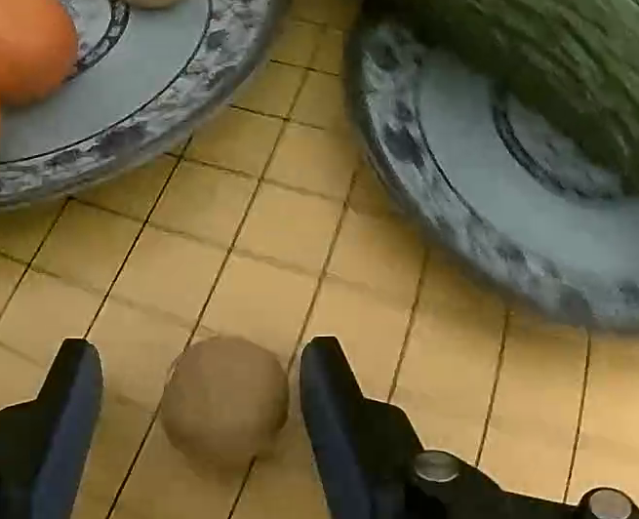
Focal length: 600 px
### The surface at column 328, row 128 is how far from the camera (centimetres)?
Roughly 16.8cm from the viewpoint.

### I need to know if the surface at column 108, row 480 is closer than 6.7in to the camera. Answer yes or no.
yes

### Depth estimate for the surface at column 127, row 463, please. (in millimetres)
Close to 120mm.

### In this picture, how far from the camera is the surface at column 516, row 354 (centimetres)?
Close to 13.9cm.

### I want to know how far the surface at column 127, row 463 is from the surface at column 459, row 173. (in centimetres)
I get 10.9cm.

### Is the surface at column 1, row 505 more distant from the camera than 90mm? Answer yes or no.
no

